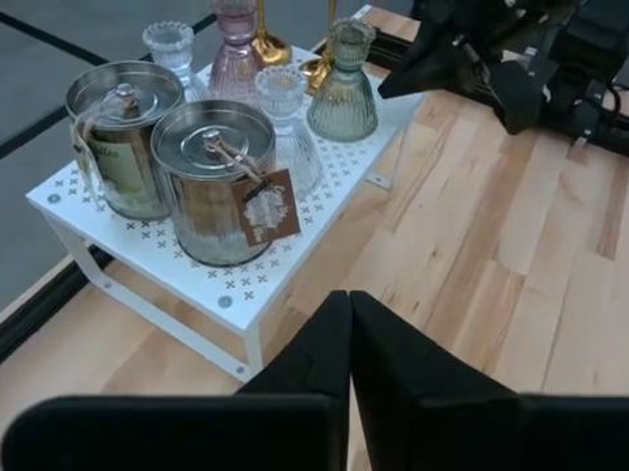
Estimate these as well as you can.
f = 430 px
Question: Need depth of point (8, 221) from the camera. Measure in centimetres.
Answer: 154.5cm

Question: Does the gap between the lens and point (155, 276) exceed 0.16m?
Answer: Yep

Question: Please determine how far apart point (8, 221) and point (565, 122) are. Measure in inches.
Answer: 69.5in

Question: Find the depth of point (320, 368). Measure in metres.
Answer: 0.066m

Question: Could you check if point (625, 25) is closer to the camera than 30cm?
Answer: Nope

